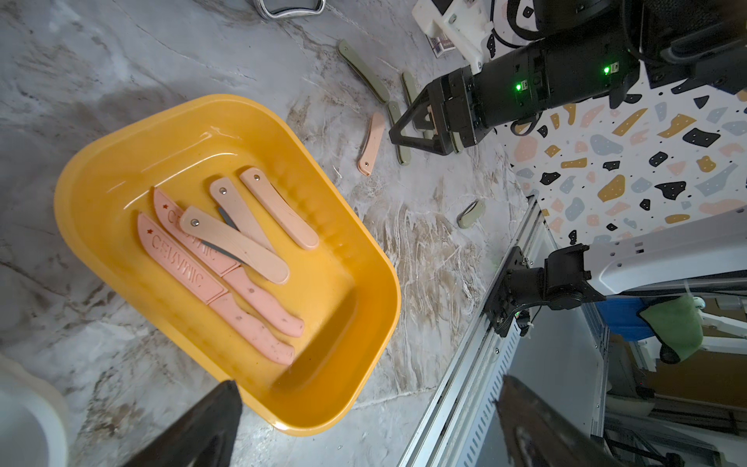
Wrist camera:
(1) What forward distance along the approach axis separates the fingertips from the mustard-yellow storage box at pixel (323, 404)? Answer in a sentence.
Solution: The forward offset of the mustard-yellow storage box at pixel (323, 404) from the gripper's fingertips along the approach axis is 7.5 centimetres.
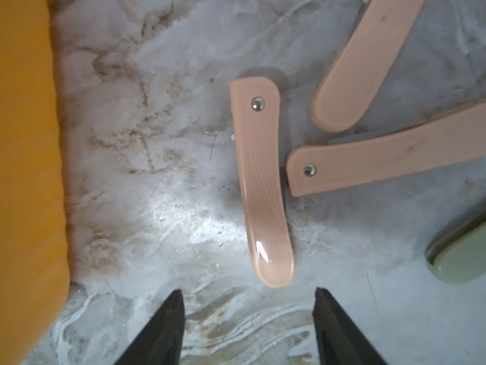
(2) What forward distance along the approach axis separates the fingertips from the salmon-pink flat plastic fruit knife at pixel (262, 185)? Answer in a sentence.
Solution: The forward offset of the salmon-pink flat plastic fruit knife at pixel (262, 185) from the gripper's fingertips along the approach axis is 3.3 centimetres.
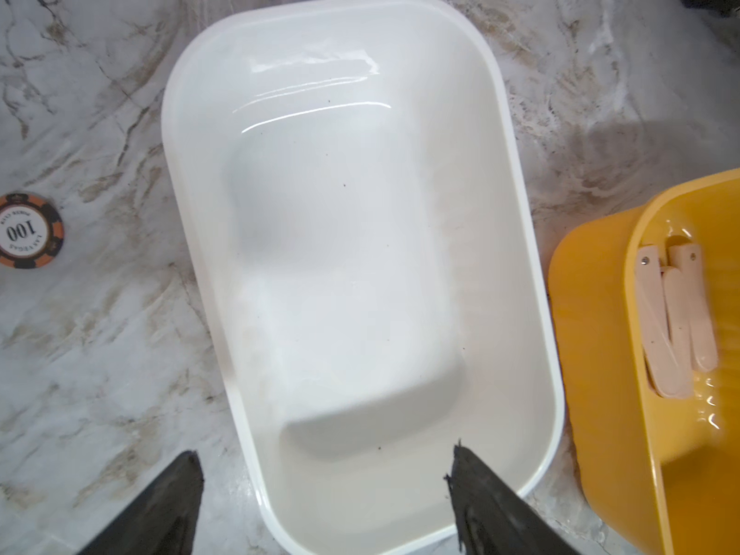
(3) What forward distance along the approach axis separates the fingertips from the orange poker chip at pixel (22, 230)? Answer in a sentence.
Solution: The forward offset of the orange poker chip at pixel (22, 230) from the gripper's fingertips along the approach axis is 10.9 centimetres.
